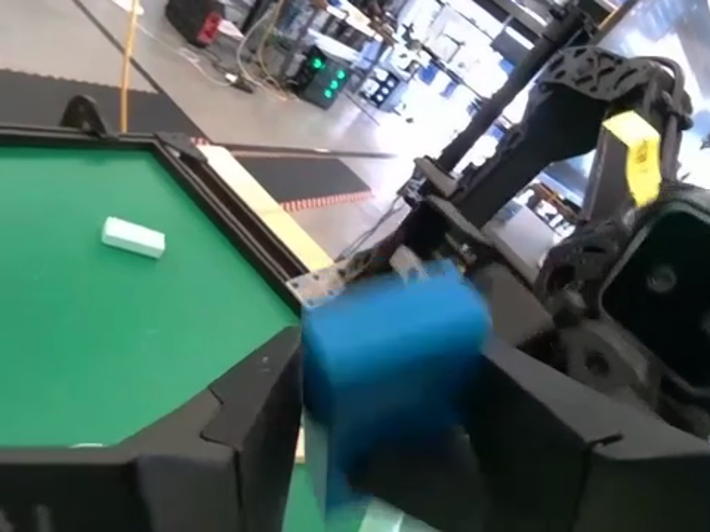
camera-nearest of point (417, 404) and point (633, 454) - Point (633, 454)
blue block position in the image - (394, 359)
distance from camera to point (343, 33) - 463.0 centimetres
